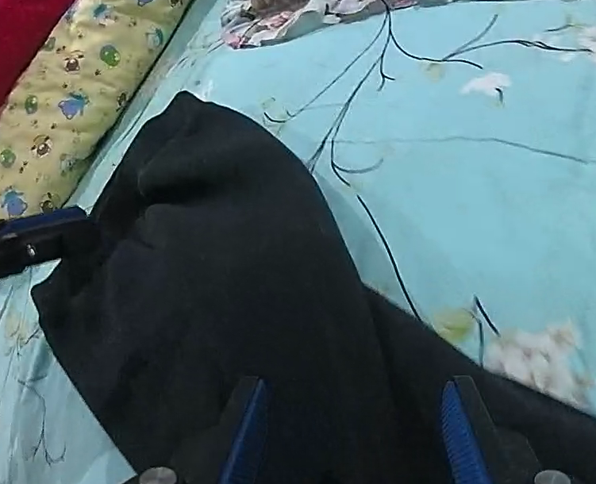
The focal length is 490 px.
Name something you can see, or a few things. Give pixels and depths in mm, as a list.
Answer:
- red blanket [1,17]: 486 mm
- pants [327,311]: 211 mm

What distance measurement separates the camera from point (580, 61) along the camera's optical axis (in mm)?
211

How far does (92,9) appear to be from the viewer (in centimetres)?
51.0

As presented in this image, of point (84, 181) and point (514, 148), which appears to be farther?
point (84, 181)

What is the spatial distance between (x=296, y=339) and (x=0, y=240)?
15.1 cm

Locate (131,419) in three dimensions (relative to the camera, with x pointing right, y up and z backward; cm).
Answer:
(-10.5, -10.7, -27.6)

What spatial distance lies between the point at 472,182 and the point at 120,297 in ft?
0.821

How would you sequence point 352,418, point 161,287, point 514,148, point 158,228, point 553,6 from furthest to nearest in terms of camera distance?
point 158,228 > point 161,287 > point 553,6 > point 514,148 > point 352,418

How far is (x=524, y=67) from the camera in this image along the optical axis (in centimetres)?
23.2

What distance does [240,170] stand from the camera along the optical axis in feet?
0.945

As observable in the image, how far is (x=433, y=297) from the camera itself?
0.203 metres

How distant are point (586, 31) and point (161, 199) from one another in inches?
11.73

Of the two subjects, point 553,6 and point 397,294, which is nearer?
point 397,294

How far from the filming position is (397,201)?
0.242 meters

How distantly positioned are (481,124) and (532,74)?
0.042m

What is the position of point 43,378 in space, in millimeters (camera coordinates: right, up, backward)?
(-233, -118, -386)

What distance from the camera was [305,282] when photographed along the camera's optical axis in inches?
8.83

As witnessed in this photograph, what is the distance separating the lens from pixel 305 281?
0.737 ft
